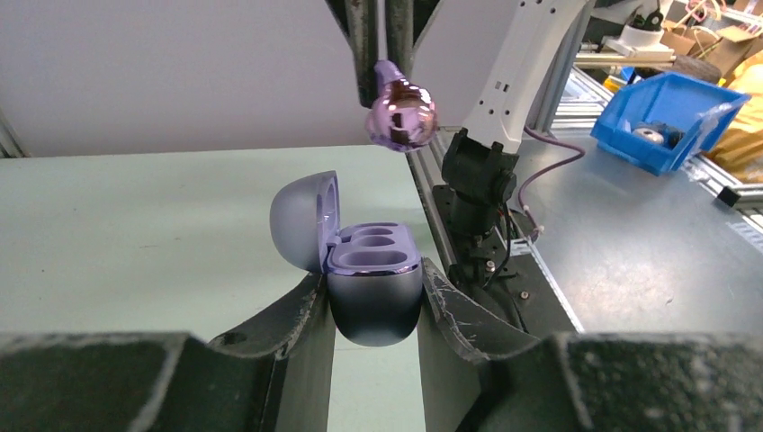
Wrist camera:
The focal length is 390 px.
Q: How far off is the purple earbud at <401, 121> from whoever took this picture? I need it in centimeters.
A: Looks like 10.1 centimeters.
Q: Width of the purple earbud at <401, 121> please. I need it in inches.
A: Best guess: 0.7 inches.
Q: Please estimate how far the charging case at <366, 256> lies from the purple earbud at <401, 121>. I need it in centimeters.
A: Looks like 3.8 centimeters.
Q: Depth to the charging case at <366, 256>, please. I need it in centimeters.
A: Around 11.0 centimeters.
